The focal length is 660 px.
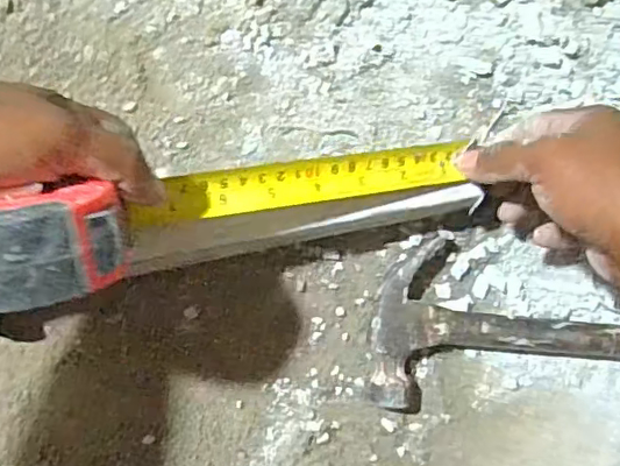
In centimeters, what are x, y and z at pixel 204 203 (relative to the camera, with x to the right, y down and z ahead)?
(-5.3, -1.4, 33.4)

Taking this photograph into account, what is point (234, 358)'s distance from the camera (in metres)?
0.403

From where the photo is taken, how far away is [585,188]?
305 mm

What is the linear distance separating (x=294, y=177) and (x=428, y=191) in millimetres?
81

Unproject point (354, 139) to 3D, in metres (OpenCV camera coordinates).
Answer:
(0.028, -0.058, 0.412)

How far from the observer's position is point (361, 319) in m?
0.412

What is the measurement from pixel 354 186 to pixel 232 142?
0.093 metres

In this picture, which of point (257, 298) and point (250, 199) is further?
point (257, 298)

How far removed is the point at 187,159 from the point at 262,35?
88 millimetres

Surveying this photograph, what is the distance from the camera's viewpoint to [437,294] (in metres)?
0.416

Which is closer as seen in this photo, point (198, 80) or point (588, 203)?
point (588, 203)

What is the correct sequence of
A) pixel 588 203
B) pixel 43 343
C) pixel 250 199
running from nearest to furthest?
pixel 588 203
pixel 250 199
pixel 43 343

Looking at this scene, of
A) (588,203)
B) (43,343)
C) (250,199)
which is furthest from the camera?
(43,343)

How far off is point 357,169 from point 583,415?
231 millimetres

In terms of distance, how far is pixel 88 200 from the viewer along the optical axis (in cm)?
25.9

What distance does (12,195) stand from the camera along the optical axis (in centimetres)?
25.8

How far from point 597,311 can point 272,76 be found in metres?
0.258

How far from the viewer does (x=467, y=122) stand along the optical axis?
0.418 meters

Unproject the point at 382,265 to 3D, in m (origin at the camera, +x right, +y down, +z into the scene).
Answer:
(0.046, 0.021, 0.413)

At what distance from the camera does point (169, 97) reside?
1.324ft

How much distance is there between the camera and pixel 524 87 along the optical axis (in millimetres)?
421

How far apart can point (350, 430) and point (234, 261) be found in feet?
0.426

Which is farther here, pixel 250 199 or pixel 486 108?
pixel 486 108
